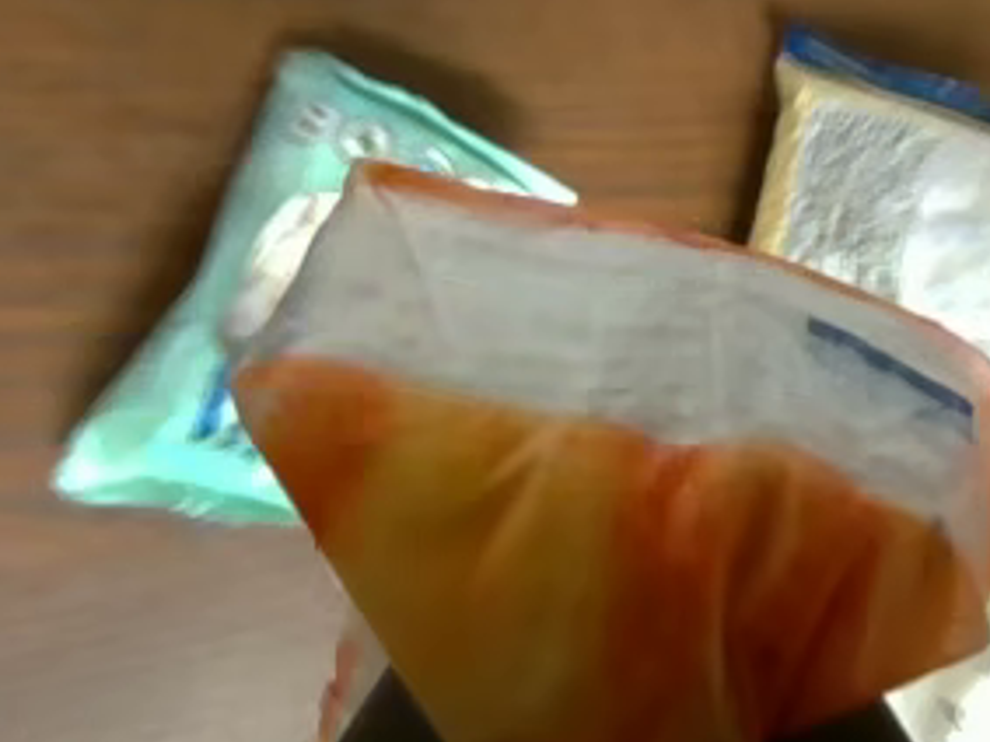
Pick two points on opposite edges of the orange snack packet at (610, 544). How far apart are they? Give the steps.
Physical size ≈ 4.5 cm
Edges: (276, 467), (988, 632)
Size in pixels = sqrt((988 - 276)^2 + (632 - 467)^2) = 731 px
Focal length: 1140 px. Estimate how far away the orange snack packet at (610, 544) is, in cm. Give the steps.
Distance = focal length * physical size / size in pixels = 1140 * 4.5 / 731 = 7.0 cm
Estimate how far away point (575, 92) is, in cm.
32.3
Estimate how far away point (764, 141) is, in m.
0.34
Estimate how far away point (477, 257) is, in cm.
8.3
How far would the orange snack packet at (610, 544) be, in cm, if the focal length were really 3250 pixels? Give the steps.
Distance = focal length * physical size / size in pixels = 3250 * 4.5 / 731 = 20.0 cm
